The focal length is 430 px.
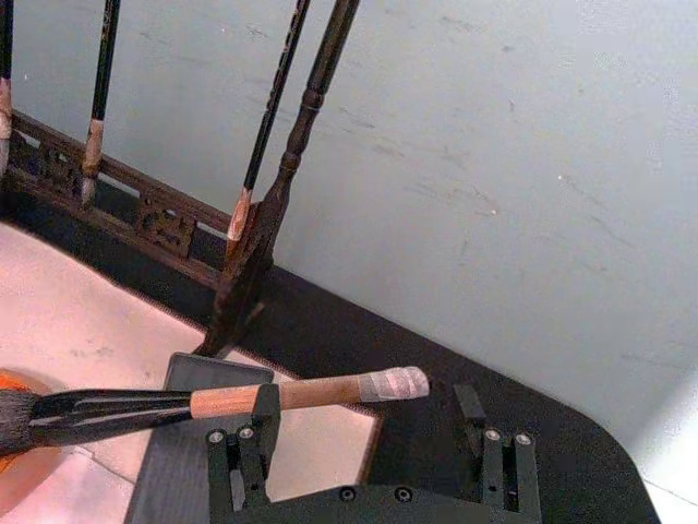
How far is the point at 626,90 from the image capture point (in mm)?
353

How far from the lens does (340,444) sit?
302mm

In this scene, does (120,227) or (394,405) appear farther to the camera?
(394,405)

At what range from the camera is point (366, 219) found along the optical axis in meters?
0.453

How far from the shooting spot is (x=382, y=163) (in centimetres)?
42.8

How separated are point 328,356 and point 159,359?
0.143 metres

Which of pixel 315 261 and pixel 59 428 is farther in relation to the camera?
pixel 315 261

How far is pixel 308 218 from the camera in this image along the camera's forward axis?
0.470 meters

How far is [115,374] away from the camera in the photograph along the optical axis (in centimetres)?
28.6

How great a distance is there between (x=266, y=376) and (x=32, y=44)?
0.502 metres

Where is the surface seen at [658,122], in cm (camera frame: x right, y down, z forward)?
(26.0, -11.6, 35.5)

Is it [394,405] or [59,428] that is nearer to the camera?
[59,428]

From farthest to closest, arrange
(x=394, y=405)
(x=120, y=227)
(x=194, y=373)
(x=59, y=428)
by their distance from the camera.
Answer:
(x=394, y=405) > (x=120, y=227) > (x=194, y=373) > (x=59, y=428)

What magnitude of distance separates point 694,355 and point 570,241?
16.7 centimetres

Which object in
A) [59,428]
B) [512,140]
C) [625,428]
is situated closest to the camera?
[59,428]

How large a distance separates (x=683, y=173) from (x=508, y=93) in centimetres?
16.2

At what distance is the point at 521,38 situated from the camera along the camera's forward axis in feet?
1.179

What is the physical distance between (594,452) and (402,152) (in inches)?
13.34

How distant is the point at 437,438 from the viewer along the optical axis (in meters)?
0.347

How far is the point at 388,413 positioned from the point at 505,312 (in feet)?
0.583

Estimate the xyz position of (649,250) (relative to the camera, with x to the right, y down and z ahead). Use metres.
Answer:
(0.278, -0.011, 0.391)

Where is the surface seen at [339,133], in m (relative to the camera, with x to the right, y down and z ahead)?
(-0.007, -0.129, 0.429)

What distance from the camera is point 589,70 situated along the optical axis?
0.355 m
